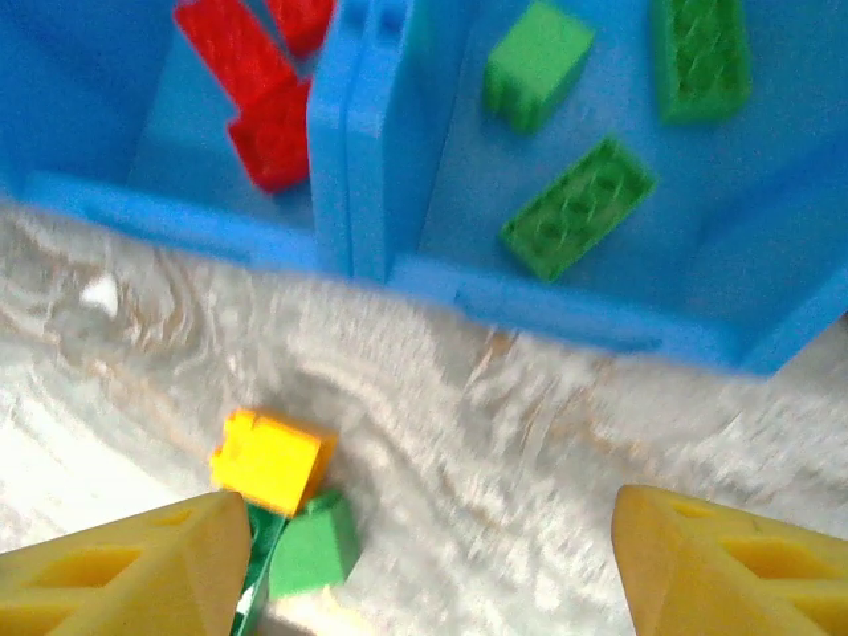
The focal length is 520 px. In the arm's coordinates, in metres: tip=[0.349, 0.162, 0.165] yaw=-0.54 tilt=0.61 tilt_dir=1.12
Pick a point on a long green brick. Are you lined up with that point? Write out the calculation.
Long green brick: pixel (702, 53)
Spot straight below the gripper: (451, 448)
Error right in the picture ≈ 0.119 m
Error up in the picture ≈ 0.171 m
Picture right, in the arm's axes = (cos(yaw), sin(yaw)) = (cos(-0.54), sin(-0.54)) = (0.858, -0.514)
Picture up, in the arm's axes = (-sin(yaw), cos(yaw)) = (0.514, 0.858)
Move = error right × picture right + error up × picture up = 0.119 × (0.858, -0.514) + 0.171 × (0.514, 0.858) = (0.190, 0.086) m
Goal = tip + move = (0.349, 0.162) + (0.190, 0.086) = (0.539, 0.248) m
Length of the move = √(0.190² + 0.086²) = 0.209 m
Lined up (within 0.02 m)? 0.209 ≥ 0.02, so no
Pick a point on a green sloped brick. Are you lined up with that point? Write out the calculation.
Green sloped brick: pixel (316, 555)
Spot straight below the gripper: (451, 448)
Error right in the picture ≈ -0.054 m
Error up in the picture ≈ -0.038 m
Picture right, in the arm's axes = (cos(yaw), sin(yaw)) = (cos(-0.54), sin(-0.54)) = (0.858, -0.514)
Picture up, in the arm's axes = (-sin(yaw), cos(yaw)) = (0.514, 0.858)
Move = error right × picture right + error up × picture up = -0.054 × (0.858, -0.514) + (-0.038) × (0.514, 0.858) = (-0.066, -0.005) m
Goal = tip + move = (0.349, 0.162) + (-0.066, -0.005) = (0.283, 0.157) m
Length of the move = √((-0.066)² + (-0.005)²) = 0.066 m
Lined up (within 0.02 m)? 0.066 ≥ 0.02, so no
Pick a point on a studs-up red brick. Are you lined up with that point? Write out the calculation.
Studs-up red brick: pixel (301, 20)
Spot straight below the gripper: (451, 448)
Error right in the picture ≈ -0.063 m
Error up in the picture ≈ 0.201 m
Picture right, in the arm's axes = (cos(yaw), sin(yaw)) = (cos(-0.54), sin(-0.54)) = (0.858, -0.514)
Picture up, in the arm's axes = (-sin(yaw), cos(yaw)) = (0.514, 0.858)
Move = error right × picture right + error up × picture up = -0.063 × (0.858, -0.514) + 0.201 × (0.514, 0.858) = (0.049, 0.205) m
Goal = tip + move = (0.349, 0.162) + (0.049, 0.205) = (0.398, 0.367) m
Length of the move = √(0.049² + 0.205²) = 0.211 m
Lined up (within 0.02 m)? 0.211 ≥ 0.02, so no
